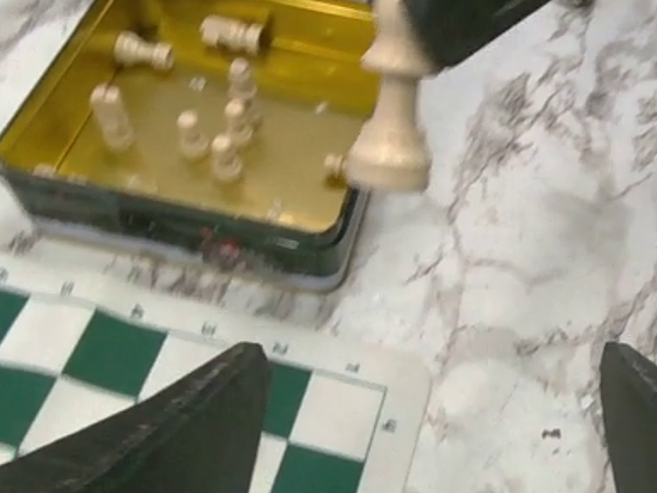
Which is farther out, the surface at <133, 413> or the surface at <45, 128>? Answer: surface at <45, 128>
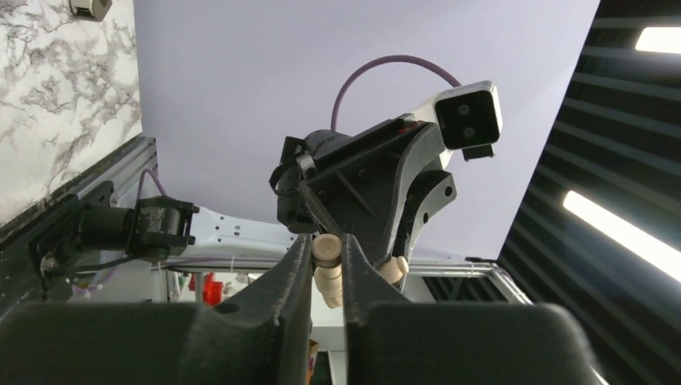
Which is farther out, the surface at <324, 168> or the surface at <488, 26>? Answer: surface at <488, 26>
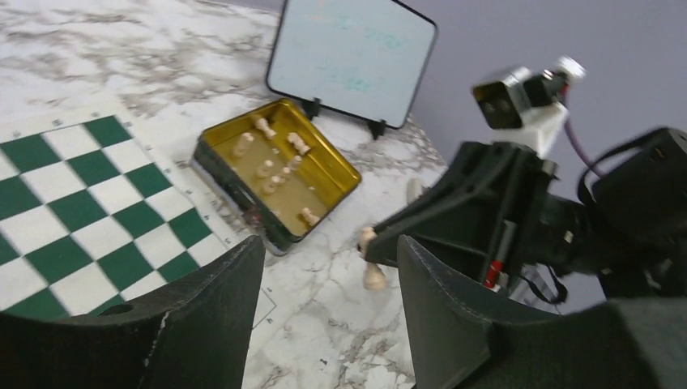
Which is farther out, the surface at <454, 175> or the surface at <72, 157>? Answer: surface at <72, 157>
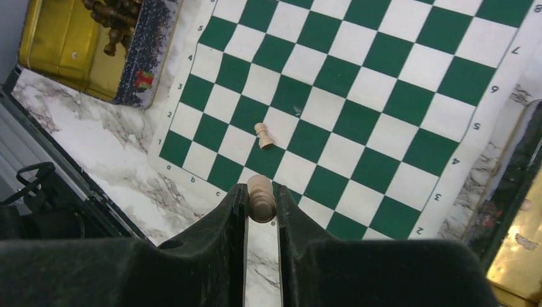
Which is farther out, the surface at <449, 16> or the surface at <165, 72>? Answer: surface at <165, 72>
